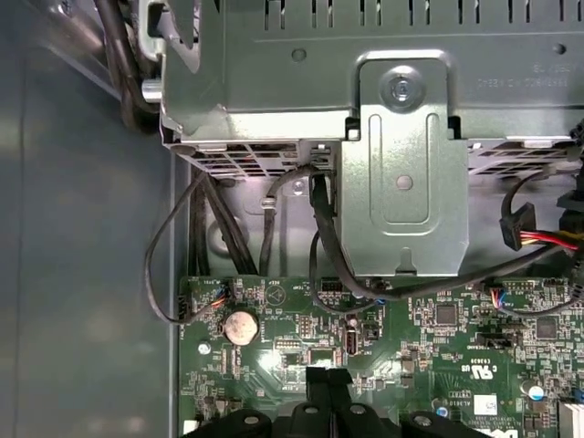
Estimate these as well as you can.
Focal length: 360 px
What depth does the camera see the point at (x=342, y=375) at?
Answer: Around 0.139 meters.
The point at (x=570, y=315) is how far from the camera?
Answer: Around 0.210 meters.
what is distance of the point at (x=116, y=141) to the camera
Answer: Around 0.159 meters.
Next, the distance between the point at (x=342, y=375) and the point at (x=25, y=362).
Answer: Around 0.106 meters.
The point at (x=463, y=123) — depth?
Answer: Around 0.139 meters.
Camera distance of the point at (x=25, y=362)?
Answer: Around 0.108 meters.
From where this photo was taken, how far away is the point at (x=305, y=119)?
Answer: Around 0.142 meters.
